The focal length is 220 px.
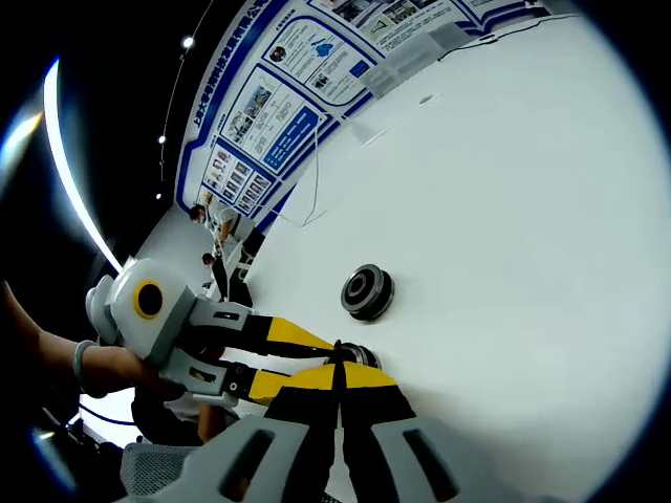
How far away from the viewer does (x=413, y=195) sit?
215 millimetres

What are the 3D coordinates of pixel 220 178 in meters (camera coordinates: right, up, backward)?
(-1.846, 1.250, -2.938)

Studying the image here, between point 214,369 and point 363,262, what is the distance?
163mm

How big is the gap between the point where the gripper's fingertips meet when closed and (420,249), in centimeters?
10.0

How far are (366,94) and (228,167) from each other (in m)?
2.150

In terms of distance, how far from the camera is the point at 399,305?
0.497 feet

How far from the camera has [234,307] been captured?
15.7 centimetres

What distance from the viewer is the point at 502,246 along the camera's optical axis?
4.27 inches

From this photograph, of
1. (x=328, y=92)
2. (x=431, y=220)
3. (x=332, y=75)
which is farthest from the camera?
(x=328, y=92)

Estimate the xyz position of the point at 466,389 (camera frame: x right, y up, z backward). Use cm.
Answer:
(6.2, -6.4, -8.3)

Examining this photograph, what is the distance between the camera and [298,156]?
2442 millimetres

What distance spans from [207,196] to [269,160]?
1.652 meters

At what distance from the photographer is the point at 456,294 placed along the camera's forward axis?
0.120 metres

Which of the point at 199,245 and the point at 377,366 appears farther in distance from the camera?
the point at 199,245

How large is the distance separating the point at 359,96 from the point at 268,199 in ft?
6.567

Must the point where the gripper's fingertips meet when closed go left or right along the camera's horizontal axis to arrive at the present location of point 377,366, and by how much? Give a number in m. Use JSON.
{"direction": "right", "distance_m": 0.021}

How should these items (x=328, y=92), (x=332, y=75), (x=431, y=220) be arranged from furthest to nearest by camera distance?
1. (x=328, y=92)
2. (x=332, y=75)
3. (x=431, y=220)

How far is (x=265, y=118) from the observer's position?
204.9cm

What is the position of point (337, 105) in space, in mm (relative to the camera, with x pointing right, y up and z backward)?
(-25, 1534, -1832)

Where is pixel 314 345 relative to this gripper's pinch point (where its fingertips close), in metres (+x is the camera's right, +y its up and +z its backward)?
(-0.020, 0.006, -0.009)

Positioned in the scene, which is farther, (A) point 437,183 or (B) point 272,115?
(B) point 272,115

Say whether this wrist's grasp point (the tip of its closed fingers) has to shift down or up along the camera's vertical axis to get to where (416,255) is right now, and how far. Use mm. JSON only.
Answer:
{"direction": "up", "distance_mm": 65}

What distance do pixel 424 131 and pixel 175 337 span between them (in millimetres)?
397

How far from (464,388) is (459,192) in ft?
0.489

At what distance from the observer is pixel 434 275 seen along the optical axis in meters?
0.142

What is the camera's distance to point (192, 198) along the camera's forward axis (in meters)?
3.448

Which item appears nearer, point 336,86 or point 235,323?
point 235,323
